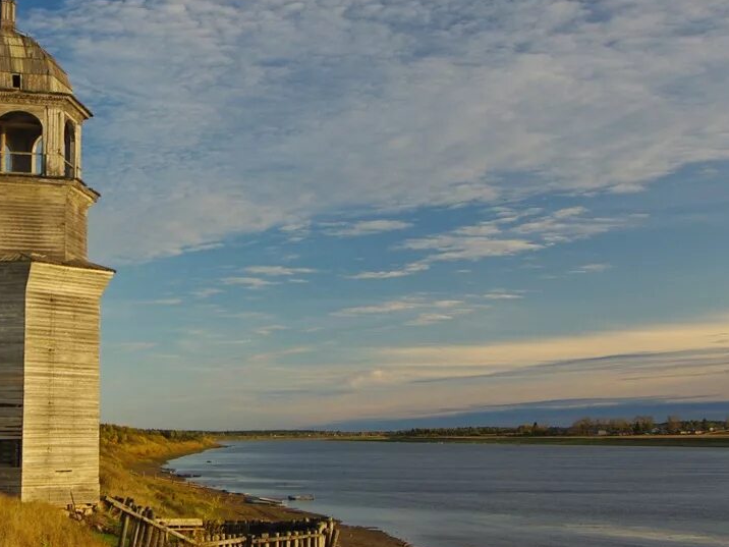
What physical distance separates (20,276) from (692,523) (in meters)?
45.6

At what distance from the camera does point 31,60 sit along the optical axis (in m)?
23.1

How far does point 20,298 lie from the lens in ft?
70.3

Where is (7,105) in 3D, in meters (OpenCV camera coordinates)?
(-7.39, -3.47, 22.54)

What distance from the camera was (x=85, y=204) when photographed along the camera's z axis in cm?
2379

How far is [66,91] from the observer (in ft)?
76.9

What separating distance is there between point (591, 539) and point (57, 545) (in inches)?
1459

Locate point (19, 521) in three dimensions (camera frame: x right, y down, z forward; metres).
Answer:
(-5.74, 4.16, 18.49)

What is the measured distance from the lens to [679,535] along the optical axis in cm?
5362

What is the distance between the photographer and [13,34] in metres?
23.4

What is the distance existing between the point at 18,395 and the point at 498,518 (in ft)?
140

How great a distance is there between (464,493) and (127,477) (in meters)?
30.0

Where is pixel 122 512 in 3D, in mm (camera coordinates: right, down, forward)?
(-4319, 4268, 20064)

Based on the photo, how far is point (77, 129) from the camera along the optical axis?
24.2 meters

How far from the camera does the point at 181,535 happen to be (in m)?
21.0

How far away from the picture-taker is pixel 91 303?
23078mm

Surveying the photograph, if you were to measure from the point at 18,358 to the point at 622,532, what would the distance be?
38672mm
